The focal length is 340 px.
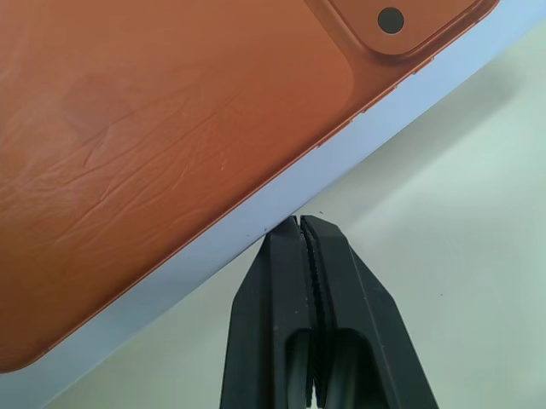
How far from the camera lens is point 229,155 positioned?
9.4 centimetres

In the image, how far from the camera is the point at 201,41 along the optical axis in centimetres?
9.4

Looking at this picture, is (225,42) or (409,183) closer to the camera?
(225,42)

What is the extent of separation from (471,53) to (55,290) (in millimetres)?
126

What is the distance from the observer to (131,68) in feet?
0.304

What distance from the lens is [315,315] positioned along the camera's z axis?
0.216 ft

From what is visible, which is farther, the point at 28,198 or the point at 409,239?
the point at 409,239

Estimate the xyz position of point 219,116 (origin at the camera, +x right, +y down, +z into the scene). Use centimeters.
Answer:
(-1.4, -2.5, 9.4)

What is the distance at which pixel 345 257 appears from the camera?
0.239 ft

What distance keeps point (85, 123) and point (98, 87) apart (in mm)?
11

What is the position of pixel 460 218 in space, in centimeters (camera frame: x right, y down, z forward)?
(7.8, 0.6, 13.7)

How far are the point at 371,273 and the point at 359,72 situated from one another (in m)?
0.058

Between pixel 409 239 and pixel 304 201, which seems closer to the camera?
pixel 304 201

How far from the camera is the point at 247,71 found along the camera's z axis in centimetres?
9.5

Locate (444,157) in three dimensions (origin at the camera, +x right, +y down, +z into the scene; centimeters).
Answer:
(7.3, -2.0, 13.9)

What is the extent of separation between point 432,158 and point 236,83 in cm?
9.0

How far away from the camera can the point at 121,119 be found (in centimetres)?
9.2

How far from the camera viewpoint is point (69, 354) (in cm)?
8.2

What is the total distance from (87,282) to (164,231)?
0.081 feet

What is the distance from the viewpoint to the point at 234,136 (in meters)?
0.094

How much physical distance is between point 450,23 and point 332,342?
90 millimetres
